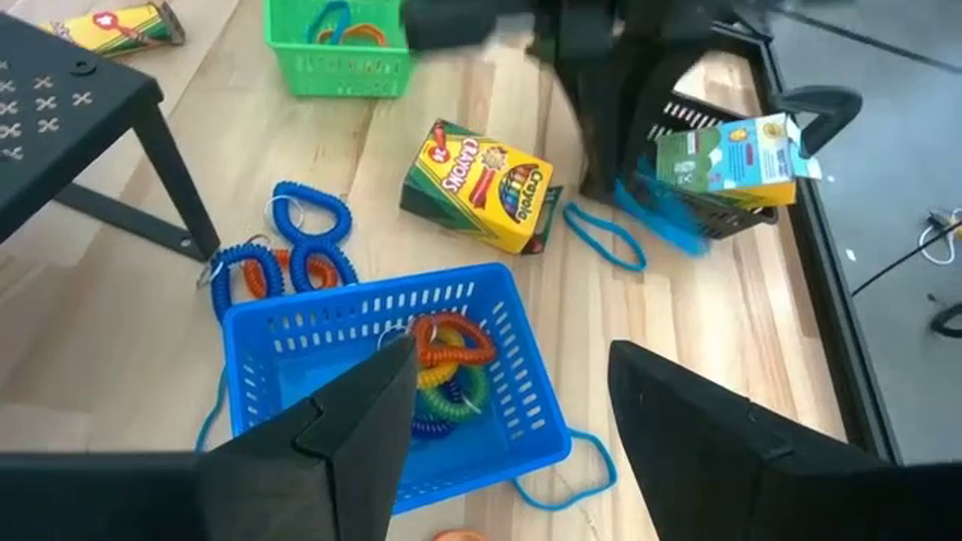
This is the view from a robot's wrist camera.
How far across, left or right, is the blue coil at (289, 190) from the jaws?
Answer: 5.5 inches left
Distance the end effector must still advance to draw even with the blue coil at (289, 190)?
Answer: 9.2 inches
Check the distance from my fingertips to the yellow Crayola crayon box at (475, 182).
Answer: 10.0 inches
